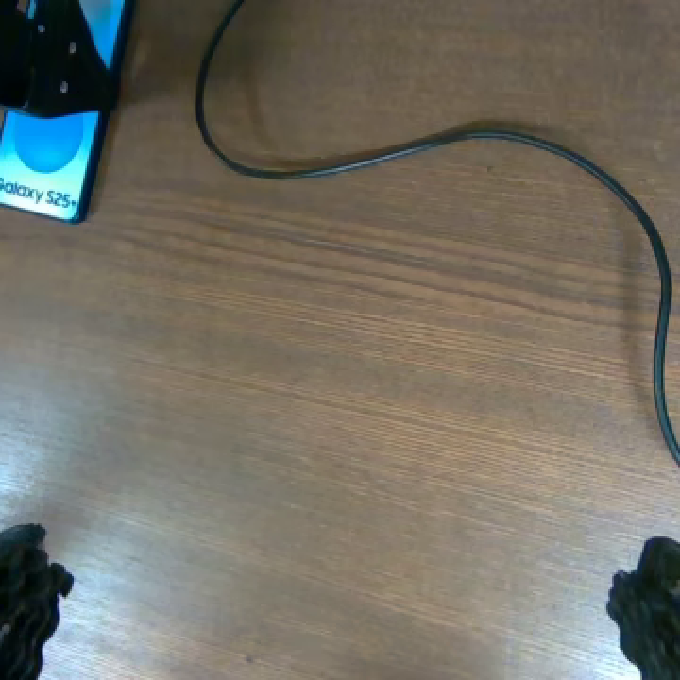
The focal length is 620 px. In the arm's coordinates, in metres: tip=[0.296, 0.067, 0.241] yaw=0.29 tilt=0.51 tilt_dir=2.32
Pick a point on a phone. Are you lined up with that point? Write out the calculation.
Phone: at (46, 157)
Where the gripper would land: (459, 413)
Gap right in the image ≈ -0.263 m
Gap up in the image ≈ 0.159 m
Image right, in the arm's axes = (cos(yaw), sin(yaw)) = (cos(0.29), sin(0.29)) = (0.958, 0.286)
Image up, in the arm's axes = (-sin(yaw), cos(yaw)) = (-0.286, 0.958)
Move = gap right × image right + gap up × image up = -0.263 × (0.958, 0.286) + 0.159 × (-0.286, 0.958) = (-0.297, 0.077) m
Target = tip + move = (0.296, 0.067) + (-0.297, 0.077) = (-0.001, 0.144) m
Distance to move = √((-0.297)² + 0.077²) = 0.307 m
Lined up (within 0.02 m)? 0.307 ≥ 0.02, so no
